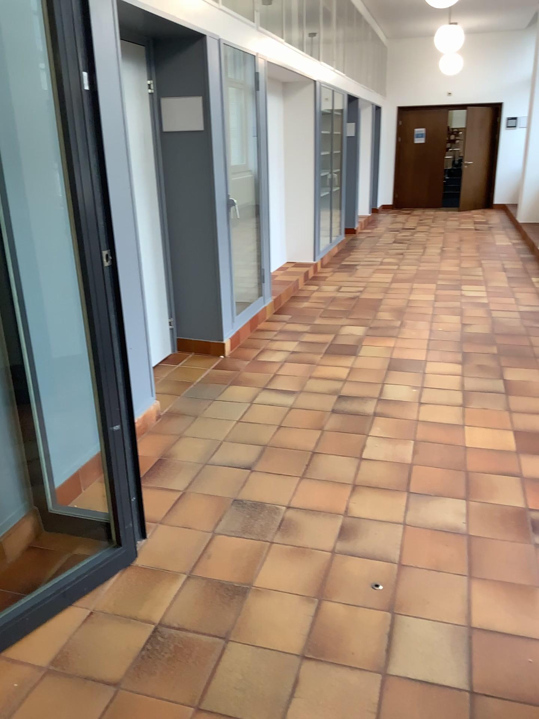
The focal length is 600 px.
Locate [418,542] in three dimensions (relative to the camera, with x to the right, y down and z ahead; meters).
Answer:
(0.59, 0.75, 2.35)

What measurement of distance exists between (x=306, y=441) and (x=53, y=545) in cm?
136

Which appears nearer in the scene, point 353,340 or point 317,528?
point 317,528

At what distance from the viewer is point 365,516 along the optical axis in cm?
252

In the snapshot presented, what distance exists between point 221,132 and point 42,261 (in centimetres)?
211

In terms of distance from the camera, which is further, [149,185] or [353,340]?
[353,340]

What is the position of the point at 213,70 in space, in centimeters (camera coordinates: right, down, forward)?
(-36, -185, 392)

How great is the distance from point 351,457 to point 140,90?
2784mm

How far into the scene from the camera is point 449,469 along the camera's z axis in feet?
9.40

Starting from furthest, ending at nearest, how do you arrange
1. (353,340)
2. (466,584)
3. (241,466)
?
(353,340) > (241,466) > (466,584)

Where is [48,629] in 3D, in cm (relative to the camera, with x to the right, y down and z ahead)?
(-73, 91, 196)

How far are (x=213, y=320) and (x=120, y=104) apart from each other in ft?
5.98

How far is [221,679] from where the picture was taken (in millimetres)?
1772

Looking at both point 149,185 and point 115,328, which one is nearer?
point 115,328

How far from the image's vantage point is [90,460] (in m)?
2.83

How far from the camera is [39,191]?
2299mm

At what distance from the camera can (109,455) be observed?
2.14 meters

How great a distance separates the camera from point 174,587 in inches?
84.4

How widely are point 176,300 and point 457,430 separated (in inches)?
88.9

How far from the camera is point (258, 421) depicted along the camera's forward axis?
3422 millimetres

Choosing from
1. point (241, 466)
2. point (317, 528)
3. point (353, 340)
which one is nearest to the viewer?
point (317, 528)

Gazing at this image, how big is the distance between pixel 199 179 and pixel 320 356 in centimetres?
152

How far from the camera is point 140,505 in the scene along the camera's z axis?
257cm
